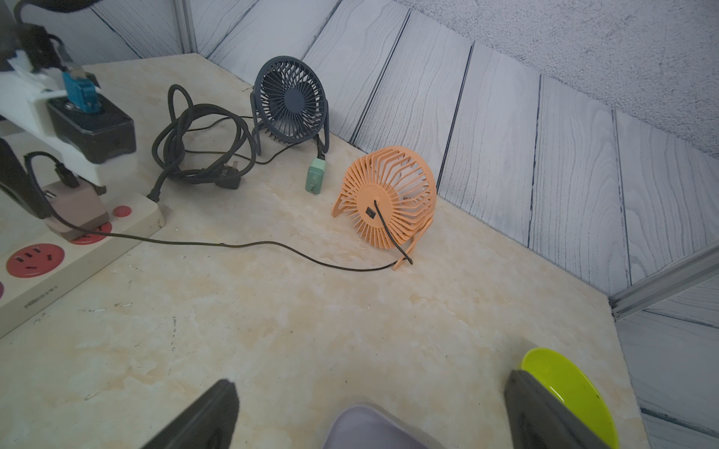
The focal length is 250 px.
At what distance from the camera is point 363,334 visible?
30.9 centimetres

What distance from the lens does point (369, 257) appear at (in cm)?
38.6

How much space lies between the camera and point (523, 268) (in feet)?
1.559

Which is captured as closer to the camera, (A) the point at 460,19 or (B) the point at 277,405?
(B) the point at 277,405

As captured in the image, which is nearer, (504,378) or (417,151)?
(504,378)

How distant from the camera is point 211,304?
0.921ft

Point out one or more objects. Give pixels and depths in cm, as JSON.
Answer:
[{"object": "lime bowl", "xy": [572, 392], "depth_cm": 31.0}, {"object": "purple tray", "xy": [365, 424], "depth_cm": 24.7}, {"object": "dark blue fan", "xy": [289, 99], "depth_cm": 43.8}, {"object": "orange desk fan", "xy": [385, 198], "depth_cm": 33.6}]

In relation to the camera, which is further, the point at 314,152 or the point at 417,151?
the point at 417,151

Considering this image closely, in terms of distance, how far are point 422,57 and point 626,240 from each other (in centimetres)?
48.7

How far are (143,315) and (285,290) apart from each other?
5.61 inches

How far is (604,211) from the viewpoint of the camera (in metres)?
0.455

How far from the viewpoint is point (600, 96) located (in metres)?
0.384

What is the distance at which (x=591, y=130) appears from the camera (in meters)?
0.408

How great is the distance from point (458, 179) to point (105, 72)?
719mm

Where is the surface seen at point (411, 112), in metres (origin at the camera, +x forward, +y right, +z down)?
(0.510, 0.113, -0.240)

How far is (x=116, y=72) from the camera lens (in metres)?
0.483

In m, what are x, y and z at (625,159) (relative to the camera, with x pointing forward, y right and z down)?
(0.408, 0.437, -0.122)

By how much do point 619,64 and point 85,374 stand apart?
2.340 ft
